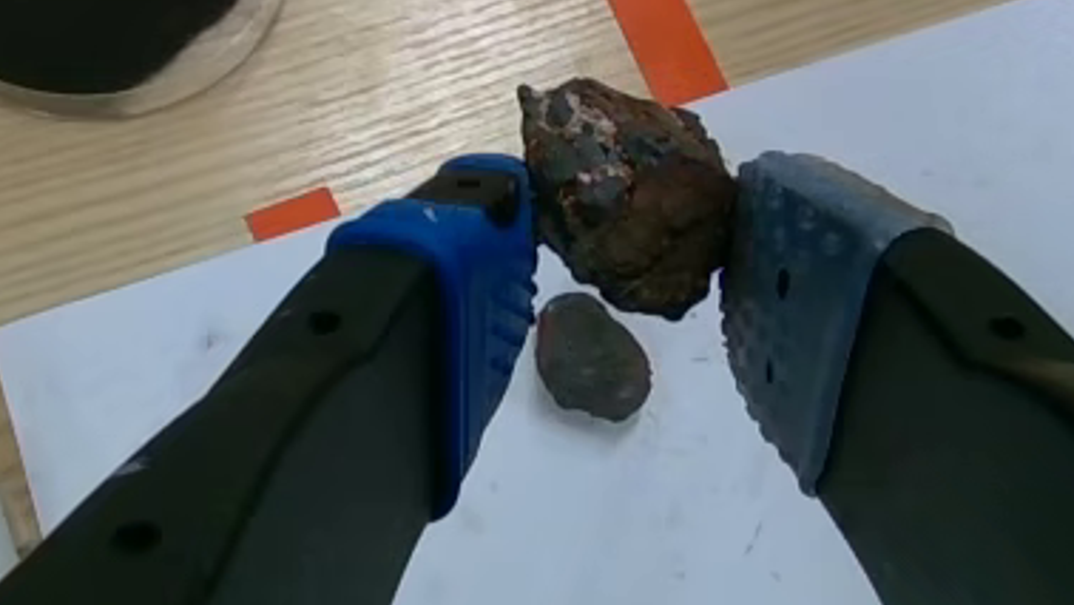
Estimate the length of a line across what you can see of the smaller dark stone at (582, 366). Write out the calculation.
True size ≈ 2.2 cm
Edges: (551, 398), (624, 326)
Size in pixels = √((624 − 551)² + (398 − 326)²) = 103 px
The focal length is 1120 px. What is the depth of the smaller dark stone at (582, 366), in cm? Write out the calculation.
Distance from the camera = focal length × true size ÷ size in pixels = 1120 × 2.2 ÷ 103 = 23.9 cm
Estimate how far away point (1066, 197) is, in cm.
28.7
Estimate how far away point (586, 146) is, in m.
0.146
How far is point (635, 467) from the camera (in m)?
0.243
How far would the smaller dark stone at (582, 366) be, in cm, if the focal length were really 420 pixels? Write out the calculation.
Distance from the camera = focal length × true size ÷ size in pixels = 420 × 2.2 ÷ 103 = 9.0 cm
